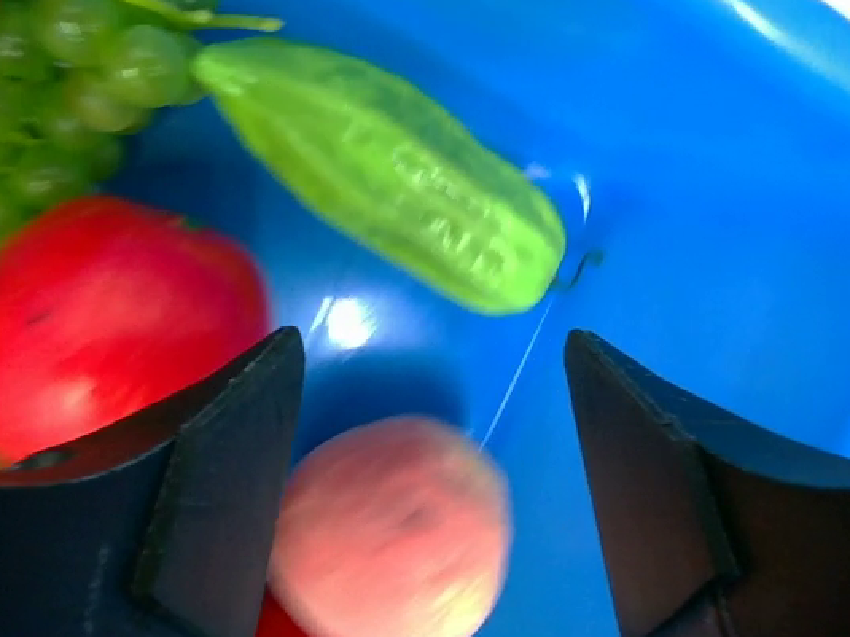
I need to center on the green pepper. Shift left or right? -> Left.
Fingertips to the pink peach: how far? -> 70mm.
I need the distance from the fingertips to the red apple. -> 78mm.
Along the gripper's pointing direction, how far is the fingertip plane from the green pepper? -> 53mm.
